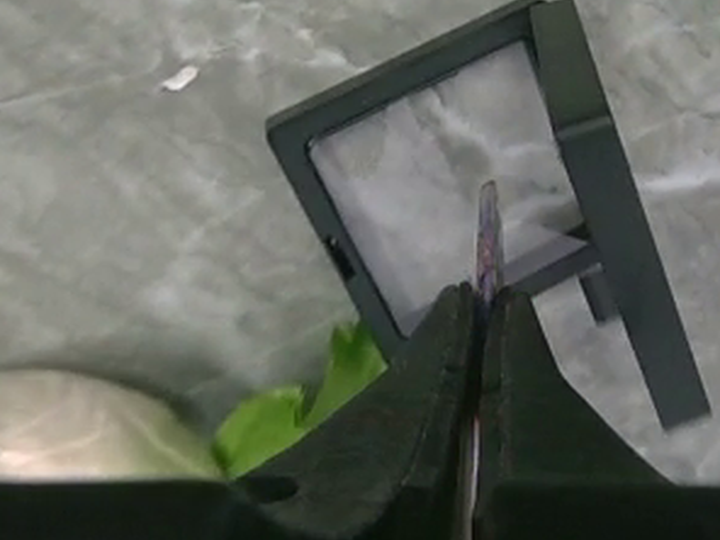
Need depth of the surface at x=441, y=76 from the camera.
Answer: 21 cm
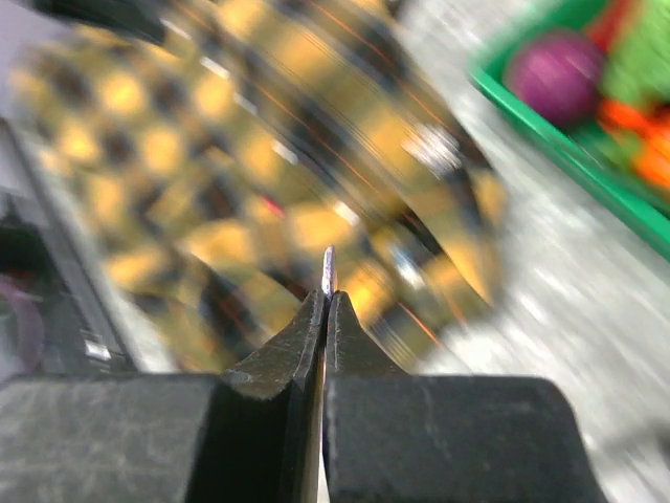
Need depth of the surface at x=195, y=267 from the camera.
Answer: 37 cm
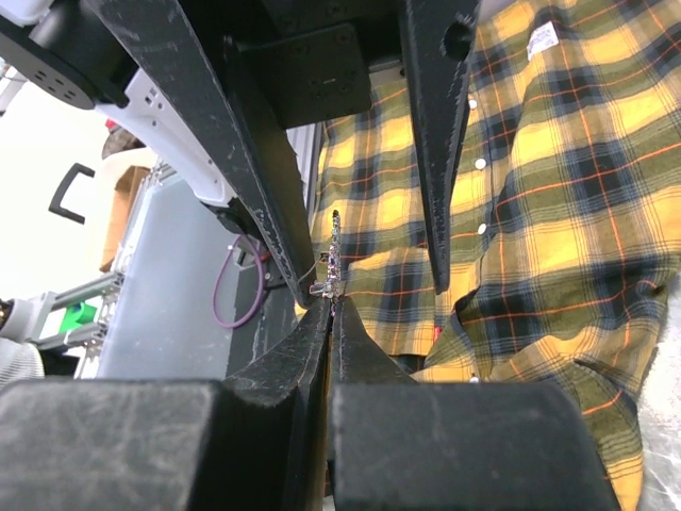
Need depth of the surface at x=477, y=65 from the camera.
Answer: 61 cm
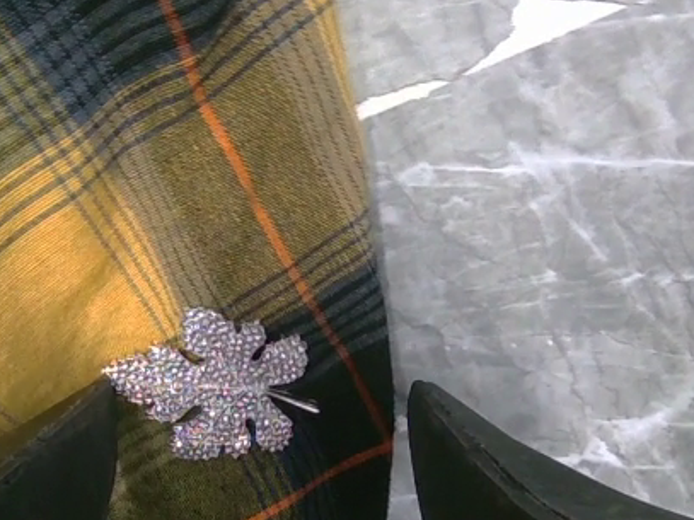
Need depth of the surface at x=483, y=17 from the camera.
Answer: 14 cm
